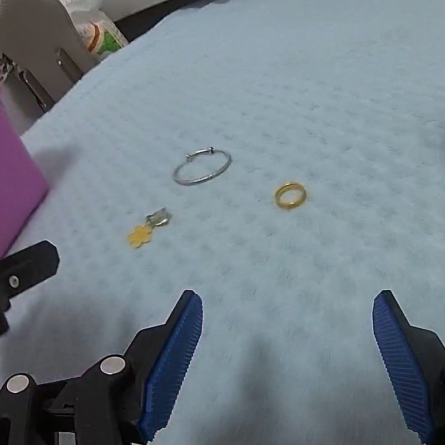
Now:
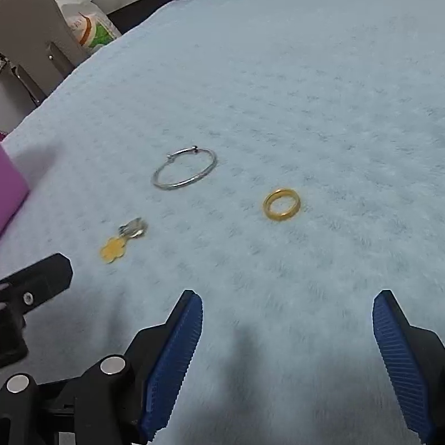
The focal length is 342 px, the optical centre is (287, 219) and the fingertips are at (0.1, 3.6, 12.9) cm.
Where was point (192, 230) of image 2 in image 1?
[212, 218]
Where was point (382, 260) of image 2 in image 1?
[375, 238]
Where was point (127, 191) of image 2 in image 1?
[150, 186]
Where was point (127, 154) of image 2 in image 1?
[147, 155]
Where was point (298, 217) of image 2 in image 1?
[305, 206]
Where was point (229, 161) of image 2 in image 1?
[243, 160]
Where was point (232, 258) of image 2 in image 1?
[249, 240]
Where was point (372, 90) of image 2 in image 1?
[367, 99]
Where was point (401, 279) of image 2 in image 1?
[391, 254]
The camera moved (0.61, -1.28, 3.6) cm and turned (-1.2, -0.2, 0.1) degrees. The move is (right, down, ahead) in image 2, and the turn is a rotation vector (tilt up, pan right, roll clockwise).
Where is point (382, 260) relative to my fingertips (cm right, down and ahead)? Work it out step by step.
In image 1: (375, 238)
Lens distortion: small
Corrected for the turn = (375, 238) rotated by (1.2, 0.2, -0.1) degrees = (376, 231)
Disparity in y = 231 - 260 = -29 px
Pixels from centre = 231 - 219 = 12 px
Depth = (focal length * move down - pixels from centre * move ahead) / disparity = (342 * (-1.28) - 12 * 3.6) / (-29) = (-437.76 - 43.2) / (-29) = -480.96 / (-29) = 16.6 cm
Right of the camera: about 4.8 cm
Down from the camera: about 2.0 cm
Offset = (right, down, depth) - fingertips = (4.8, 2.0, 16.6) - (0.1, 3.6, 12.9) = (4.7, -1.6, 3.7) cm
Would the fingertips close on that exact spot? no
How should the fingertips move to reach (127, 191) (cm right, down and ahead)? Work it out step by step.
In image 1: (150, 186)
Lens distortion: too large to triangulate
Estimated depth: about 25.7 cm
Right of the camera: about -13.1 cm
Down from the camera: about -2.3 cm
Offset = (right, down, depth) - fingertips = (-13.1, -2.3, 25.7) - (0.1, 3.6, 12.9) = (-13.2, -5.9, 12.8) cm
Would the fingertips close on that exact spot? no
